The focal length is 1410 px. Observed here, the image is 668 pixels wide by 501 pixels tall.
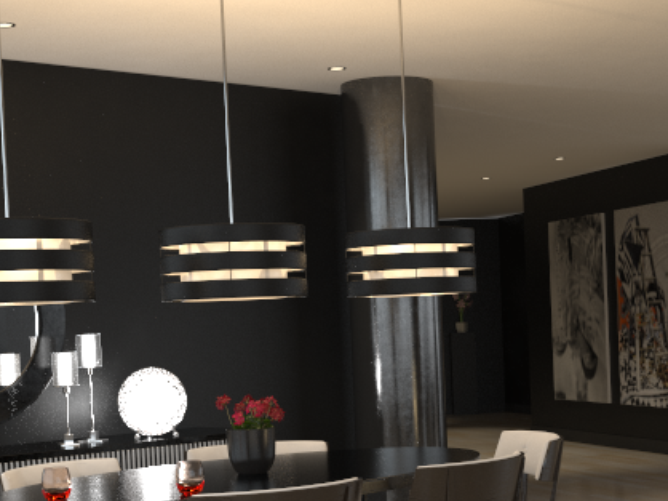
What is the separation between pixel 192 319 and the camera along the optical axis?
8029mm

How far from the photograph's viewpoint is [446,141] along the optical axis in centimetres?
1134

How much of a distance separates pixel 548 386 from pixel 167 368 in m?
7.88

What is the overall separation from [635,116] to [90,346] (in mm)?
4792

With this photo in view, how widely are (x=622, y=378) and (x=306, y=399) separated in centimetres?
578

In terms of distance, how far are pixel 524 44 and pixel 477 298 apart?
12.5 m

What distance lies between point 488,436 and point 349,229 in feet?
25.5

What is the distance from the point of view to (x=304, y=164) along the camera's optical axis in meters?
8.64

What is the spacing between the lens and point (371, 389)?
8246 mm

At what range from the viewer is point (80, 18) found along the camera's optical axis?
257 inches

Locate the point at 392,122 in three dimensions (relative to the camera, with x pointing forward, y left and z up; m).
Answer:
(8.27, -0.34, 0.74)

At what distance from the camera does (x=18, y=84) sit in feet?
24.4

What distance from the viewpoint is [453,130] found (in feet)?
35.1

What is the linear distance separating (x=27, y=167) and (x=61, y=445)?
1470 mm

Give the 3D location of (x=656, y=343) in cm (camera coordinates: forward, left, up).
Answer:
(1287, -297, -85)

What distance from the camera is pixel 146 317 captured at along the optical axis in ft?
25.7

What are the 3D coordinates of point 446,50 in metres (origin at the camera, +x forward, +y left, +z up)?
(7.57, -0.60, 1.05)

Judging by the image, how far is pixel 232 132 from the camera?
830 cm
